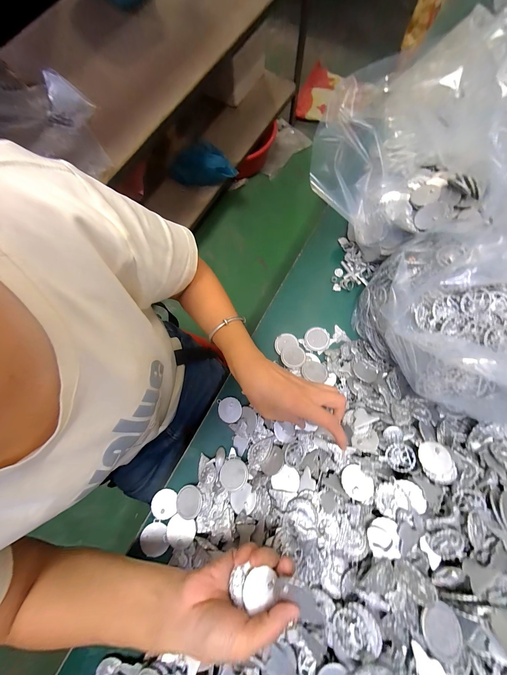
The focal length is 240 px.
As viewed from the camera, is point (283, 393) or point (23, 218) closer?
point (23, 218)

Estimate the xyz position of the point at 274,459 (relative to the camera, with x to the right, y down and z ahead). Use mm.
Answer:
(29, 172, 332)

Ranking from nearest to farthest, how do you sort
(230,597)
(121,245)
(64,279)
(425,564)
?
(64,279), (121,245), (230,597), (425,564)

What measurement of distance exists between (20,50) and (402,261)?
1.535 metres

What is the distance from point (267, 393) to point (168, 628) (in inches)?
9.04

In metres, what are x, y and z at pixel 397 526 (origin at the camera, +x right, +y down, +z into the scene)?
(0.163, 0.214, 0.268)

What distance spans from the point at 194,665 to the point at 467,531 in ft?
1.153

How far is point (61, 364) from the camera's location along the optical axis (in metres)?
0.186

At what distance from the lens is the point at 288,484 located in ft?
1.028

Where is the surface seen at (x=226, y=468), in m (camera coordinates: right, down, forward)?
(-0.039, 0.190, 0.342)

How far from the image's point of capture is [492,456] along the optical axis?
1.029ft

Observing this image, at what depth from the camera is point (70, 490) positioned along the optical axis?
0.750 ft

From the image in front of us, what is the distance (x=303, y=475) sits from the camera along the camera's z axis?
317mm

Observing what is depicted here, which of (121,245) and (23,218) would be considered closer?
(23,218)

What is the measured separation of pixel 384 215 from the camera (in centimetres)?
38.3

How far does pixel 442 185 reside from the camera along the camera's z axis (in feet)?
1.169

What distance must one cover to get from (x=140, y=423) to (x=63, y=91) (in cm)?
94.9

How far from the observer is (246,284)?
1263 mm

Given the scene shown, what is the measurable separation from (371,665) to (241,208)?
4.823 ft

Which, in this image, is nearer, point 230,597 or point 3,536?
point 3,536

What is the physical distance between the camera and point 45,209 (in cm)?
15.3

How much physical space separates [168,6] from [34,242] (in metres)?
1.277

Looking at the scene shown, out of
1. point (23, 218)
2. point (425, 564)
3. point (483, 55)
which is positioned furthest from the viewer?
point (483, 55)
